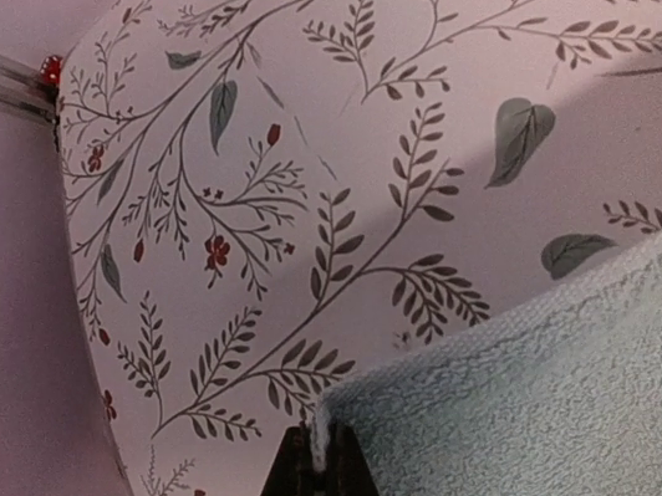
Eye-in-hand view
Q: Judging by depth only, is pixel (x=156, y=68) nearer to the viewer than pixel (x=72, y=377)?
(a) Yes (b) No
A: a
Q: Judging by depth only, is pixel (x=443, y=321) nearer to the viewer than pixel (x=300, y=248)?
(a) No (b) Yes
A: b
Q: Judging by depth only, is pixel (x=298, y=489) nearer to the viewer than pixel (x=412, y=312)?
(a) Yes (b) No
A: a
